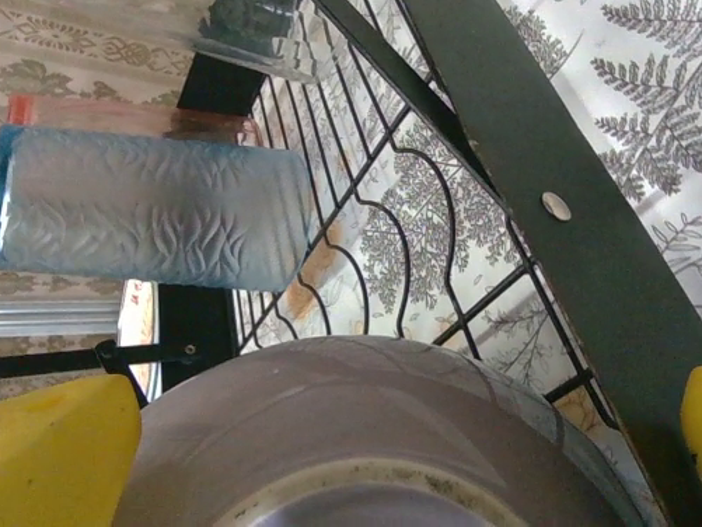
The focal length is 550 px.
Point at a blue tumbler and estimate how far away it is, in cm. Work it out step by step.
Location: (146, 205)
Edge pixels: (145, 281), (158, 136)
Apparent size = √((158 - 145)² + (281 - 136)²) = 146 px
Actual size ≈ 7.2 cm
Distance from the camera = focal length · actual size / apparent size = 550 · 7.2 / 146 = 27.1 cm
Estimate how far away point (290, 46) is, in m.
0.31
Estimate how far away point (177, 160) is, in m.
0.27
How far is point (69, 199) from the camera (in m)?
0.23
